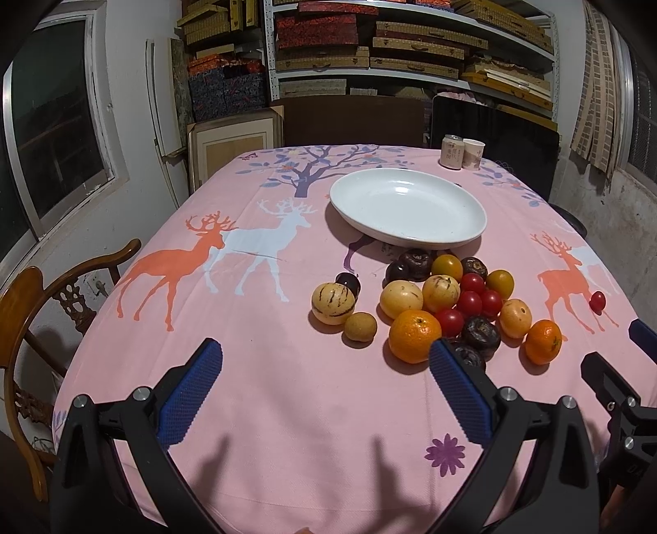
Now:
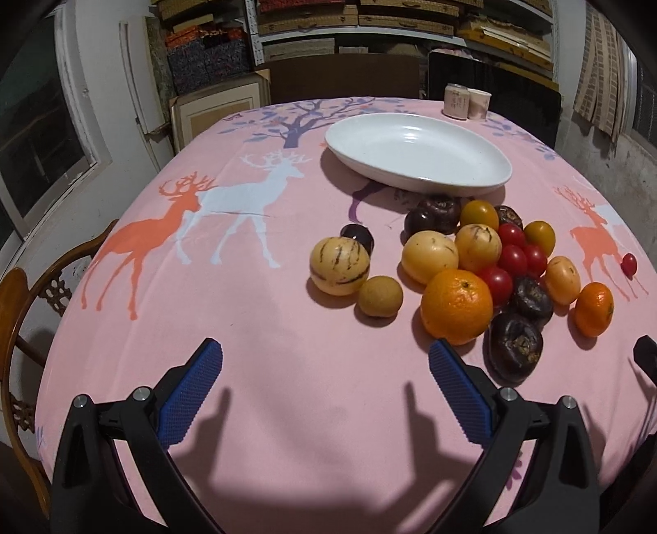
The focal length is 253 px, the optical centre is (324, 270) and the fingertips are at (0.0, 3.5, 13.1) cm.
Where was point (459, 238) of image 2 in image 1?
[425, 286]
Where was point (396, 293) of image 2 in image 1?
[371, 324]
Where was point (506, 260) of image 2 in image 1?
[463, 303]
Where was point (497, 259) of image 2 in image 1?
[455, 302]
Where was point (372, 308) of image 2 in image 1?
[354, 335]
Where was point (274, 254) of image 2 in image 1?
[285, 291]
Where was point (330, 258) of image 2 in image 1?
[326, 298]
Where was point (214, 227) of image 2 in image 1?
[236, 264]
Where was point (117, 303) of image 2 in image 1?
[154, 316]
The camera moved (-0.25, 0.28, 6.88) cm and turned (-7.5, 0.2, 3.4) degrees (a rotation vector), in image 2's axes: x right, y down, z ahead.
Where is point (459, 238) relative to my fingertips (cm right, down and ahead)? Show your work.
Match in image 1: (425, 286)
Lens distortion: too large to triangulate
Depth by eye: about 17.1 cm
Right of the camera: about 10.2 cm
Down from the camera: about -2.4 cm
From the fingertips = (right, down, depth) - fingertips = (10.2, -2.4, 17.1) - (0.0, 3.5, 13.1) = (10.2, -5.9, 4.0) cm
Between the fingers? no
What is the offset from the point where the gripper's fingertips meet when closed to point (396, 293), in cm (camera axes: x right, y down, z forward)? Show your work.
Match in image 1: (371, 324)
Lens distortion: small
With the camera's turn undone = (371, 324) rotated by (7.5, -0.2, -3.4) degrees = (371, 287)
Disparity in x = 371 - 396 = -25 px
Pixels from centre = 371 - 324 = 47 px
Depth = (focal length * move right - pixels from centre * move ahead) / disparity = (253 * (-0.25) - 47 * 6.88) / (-25) = (-63.25 - 323.36) / (-25) = -386.61 / (-25) = 15.5 cm
Right of the camera = (x - centre x) * depth / focal length = (396 - 324) * 15.5 / 253 = 4.4 cm
Down from the camera = (y - centre y) * depth / focal length = (293 - 270) * 15.5 / 253 = 1.4 cm
From the fingertips = (right, down, depth) - fingertips = (4.4, 1.4, 15.5) - (0.0, 3.5, 13.1) = (4.4, -2.1, 2.4) cm
Between the fingers? no
